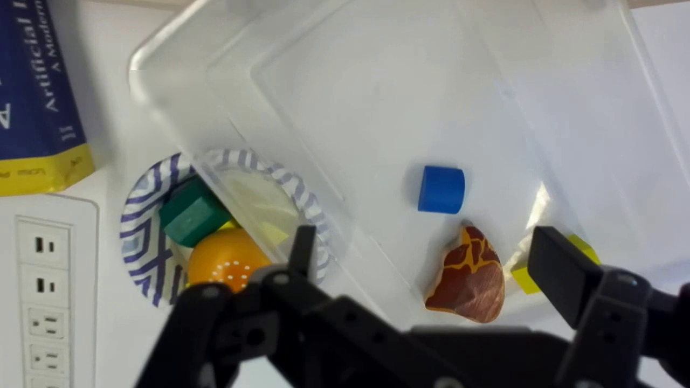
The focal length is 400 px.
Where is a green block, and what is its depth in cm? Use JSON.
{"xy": [197, 213], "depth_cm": 27.5}
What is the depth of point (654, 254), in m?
0.34
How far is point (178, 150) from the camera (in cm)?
29.6
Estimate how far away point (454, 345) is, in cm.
9.1
